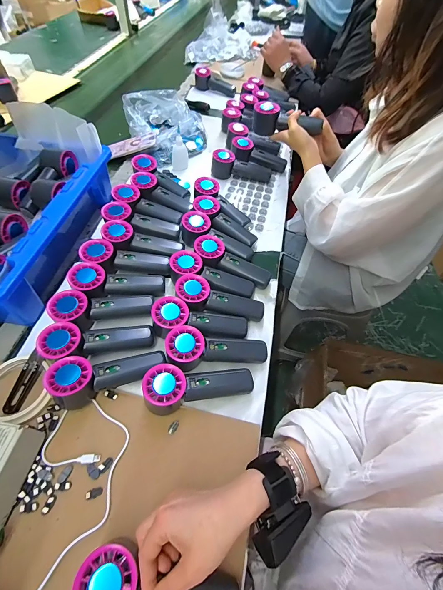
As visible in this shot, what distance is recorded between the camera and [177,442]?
374mm

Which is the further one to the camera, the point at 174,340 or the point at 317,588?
the point at 174,340

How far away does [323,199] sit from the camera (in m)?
0.582

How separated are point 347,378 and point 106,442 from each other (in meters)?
0.881

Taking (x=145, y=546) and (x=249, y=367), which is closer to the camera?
(x=145, y=546)

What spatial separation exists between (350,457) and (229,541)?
153 millimetres

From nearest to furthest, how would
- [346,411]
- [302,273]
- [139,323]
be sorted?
[346,411], [139,323], [302,273]

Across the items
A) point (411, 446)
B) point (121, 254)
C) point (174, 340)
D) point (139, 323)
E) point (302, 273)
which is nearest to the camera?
point (411, 446)

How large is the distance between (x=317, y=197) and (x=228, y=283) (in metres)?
0.288

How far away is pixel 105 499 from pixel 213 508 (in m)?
0.153

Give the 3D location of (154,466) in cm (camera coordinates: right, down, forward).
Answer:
(-8.7, 22.3, 35.7)

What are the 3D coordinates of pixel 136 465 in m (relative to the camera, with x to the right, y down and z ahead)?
(-0.110, 0.221, 0.354)

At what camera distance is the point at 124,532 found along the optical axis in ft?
1.047

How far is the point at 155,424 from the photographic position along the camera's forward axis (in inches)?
14.96

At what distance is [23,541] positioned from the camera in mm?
307

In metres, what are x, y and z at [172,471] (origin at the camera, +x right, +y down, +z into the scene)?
(-0.064, 0.230, 0.358)

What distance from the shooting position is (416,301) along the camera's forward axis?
1.376m

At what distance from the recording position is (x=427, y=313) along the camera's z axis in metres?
1.354

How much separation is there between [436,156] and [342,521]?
0.503m

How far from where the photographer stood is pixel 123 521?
0.324 metres

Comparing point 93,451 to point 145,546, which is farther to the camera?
point 93,451

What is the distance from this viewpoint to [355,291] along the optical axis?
0.708m

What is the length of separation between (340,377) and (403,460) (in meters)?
0.865
